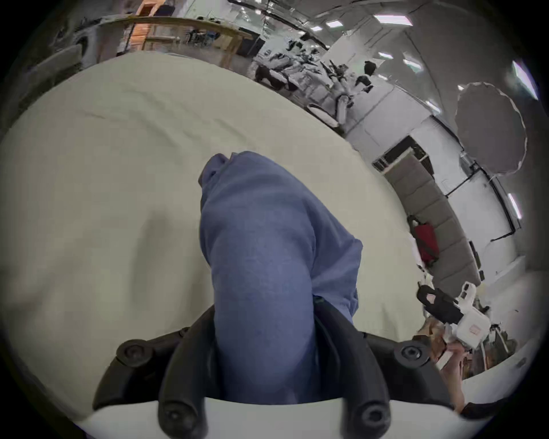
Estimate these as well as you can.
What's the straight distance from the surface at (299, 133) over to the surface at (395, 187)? I get 1106 mm.
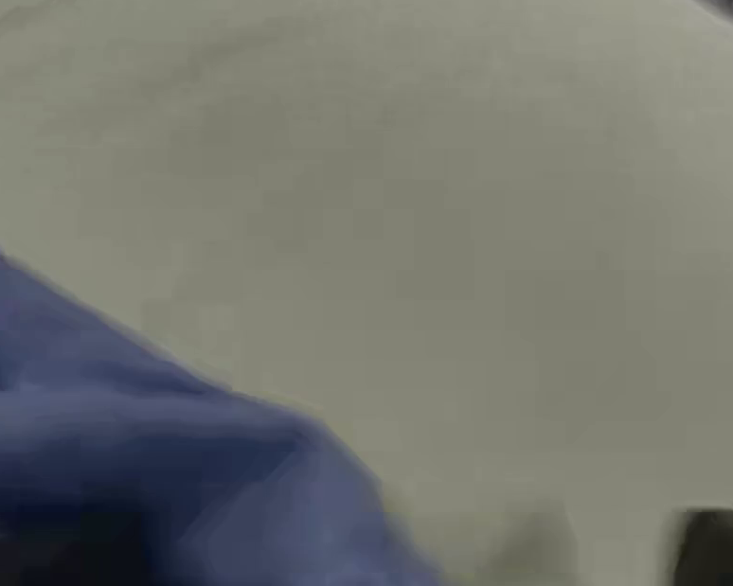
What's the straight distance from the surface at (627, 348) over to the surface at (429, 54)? I get 162 mm.
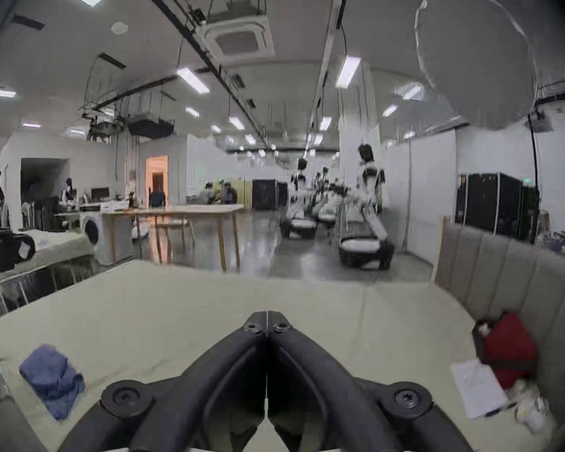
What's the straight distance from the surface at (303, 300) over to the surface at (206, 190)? I get 6359 mm.
